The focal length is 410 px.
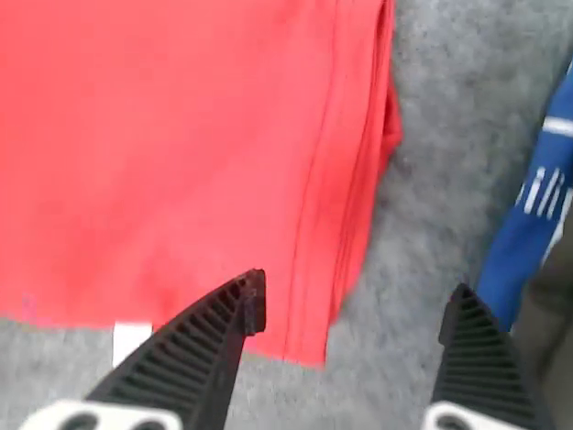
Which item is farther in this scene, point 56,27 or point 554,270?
point 56,27

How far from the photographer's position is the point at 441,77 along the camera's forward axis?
0.611 ft

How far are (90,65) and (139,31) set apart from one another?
27 mm

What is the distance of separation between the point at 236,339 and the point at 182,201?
9.8 centimetres

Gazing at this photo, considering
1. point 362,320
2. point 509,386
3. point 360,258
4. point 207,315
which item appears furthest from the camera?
point 362,320

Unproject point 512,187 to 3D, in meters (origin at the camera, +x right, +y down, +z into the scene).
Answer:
(0.105, -0.013, 0.192)

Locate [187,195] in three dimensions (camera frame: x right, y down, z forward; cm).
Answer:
(-4.6, -0.9, 19.4)

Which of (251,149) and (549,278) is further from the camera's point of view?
(251,149)

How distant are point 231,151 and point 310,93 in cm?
4.4

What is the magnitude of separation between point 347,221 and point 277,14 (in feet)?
0.316

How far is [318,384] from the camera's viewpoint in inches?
8.09

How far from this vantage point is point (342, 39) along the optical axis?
17.4 cm

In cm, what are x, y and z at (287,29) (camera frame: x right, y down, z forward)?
(0.0, -8.2, 18.4)

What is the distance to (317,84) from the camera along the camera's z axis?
18.5 centimetres

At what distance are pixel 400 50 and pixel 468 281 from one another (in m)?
0.113

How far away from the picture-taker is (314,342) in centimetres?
17.9

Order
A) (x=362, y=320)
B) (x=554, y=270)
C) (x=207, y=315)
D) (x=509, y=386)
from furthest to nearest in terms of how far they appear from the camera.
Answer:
(x=362, y=320)
(x=554, y=270)
(x=207, y=315)
(x=509, y=386)

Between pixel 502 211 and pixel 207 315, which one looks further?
pixel 502 211

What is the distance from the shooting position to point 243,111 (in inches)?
7.40

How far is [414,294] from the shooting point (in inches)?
7.84

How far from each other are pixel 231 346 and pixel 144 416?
0.115 feet

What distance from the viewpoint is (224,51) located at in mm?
185

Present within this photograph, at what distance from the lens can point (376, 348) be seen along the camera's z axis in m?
0.203
